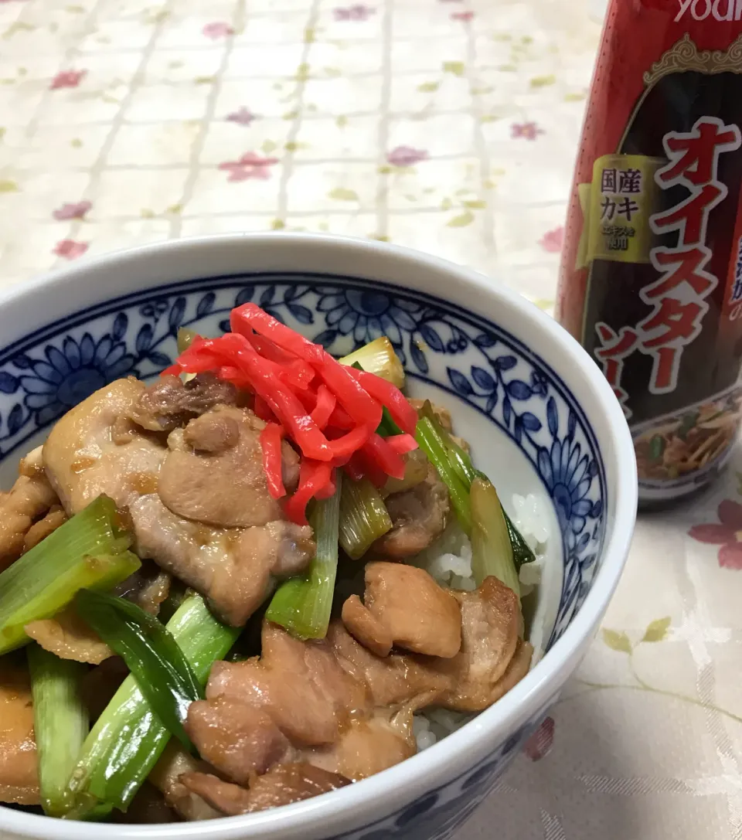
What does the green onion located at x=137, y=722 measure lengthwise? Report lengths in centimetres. 4.6 centimeters
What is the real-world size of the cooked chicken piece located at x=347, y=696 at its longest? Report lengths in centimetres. 7.0 centimeters
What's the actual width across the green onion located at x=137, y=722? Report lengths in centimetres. 1.3 centimeters
